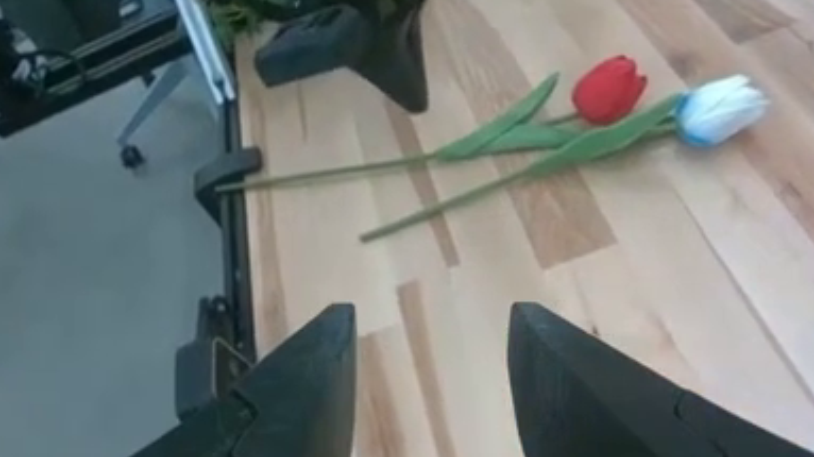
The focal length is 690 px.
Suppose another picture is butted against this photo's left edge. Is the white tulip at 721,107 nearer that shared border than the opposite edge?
no
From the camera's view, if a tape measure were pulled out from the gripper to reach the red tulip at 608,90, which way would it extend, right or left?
right
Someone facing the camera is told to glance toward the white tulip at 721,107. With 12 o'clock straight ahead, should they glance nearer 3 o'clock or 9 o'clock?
9 o'clock
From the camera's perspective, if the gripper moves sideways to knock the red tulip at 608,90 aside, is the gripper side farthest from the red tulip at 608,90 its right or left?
left
